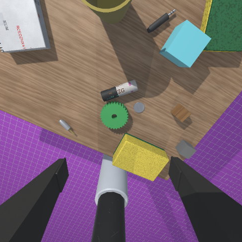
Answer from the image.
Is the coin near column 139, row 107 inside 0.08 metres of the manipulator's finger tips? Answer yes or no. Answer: no
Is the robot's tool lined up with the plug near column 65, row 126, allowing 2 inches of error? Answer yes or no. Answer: no
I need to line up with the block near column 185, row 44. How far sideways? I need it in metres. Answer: The lateral offset of the block near column 185, row 44 from the gripper fingertips is 0.101 metres right.
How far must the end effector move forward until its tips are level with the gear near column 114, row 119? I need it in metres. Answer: Moving straight along its axis, the tool tip reaches the level of the gear near column 114, row 119 after 0.180 metres.
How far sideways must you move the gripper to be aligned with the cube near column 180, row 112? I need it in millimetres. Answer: The horizontal offset in the image from the tool tip to the cube near column 180, row 112 is 123 millimetres right.
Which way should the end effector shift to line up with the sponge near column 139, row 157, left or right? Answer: To bring the tool in line with the sponge near column 139, row 157, nudge it right.
